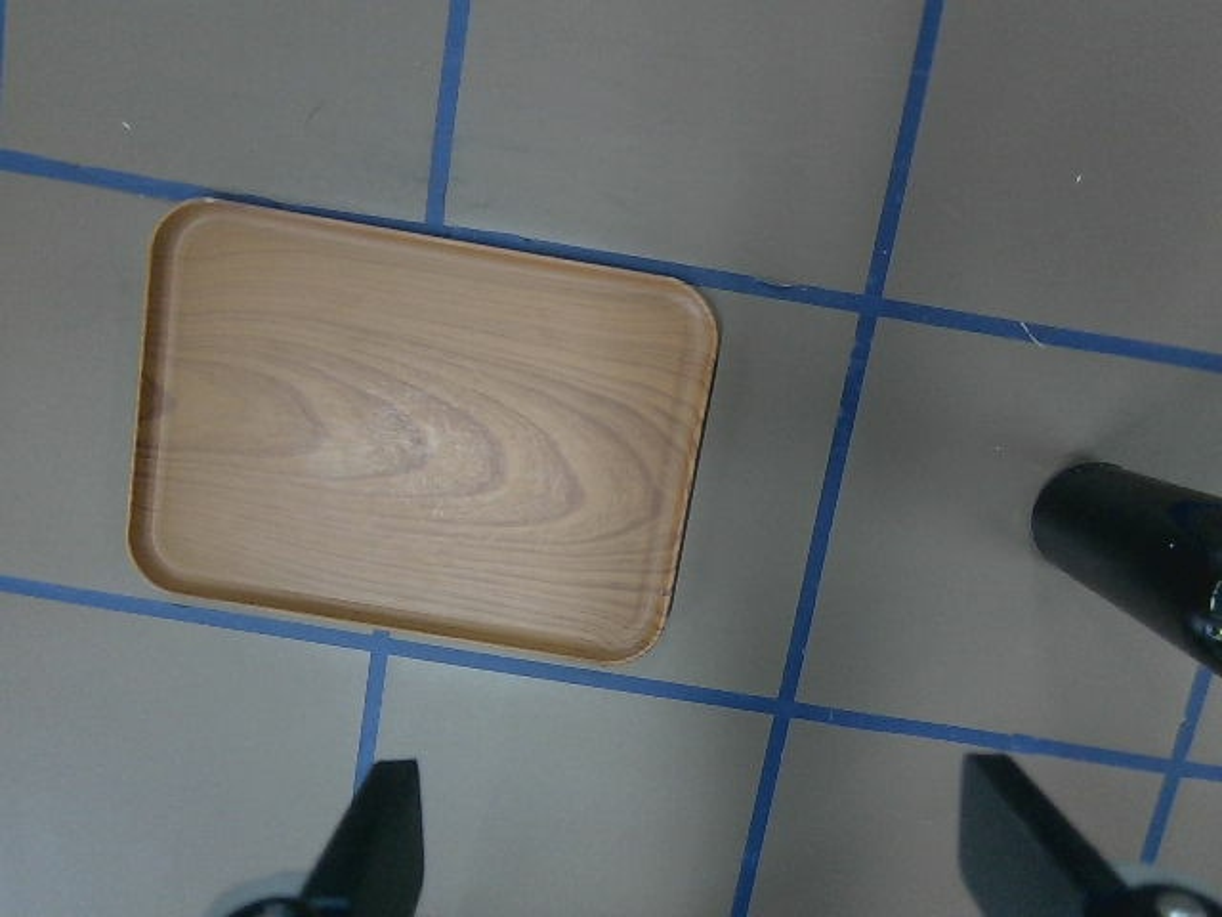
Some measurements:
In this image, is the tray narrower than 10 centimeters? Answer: no
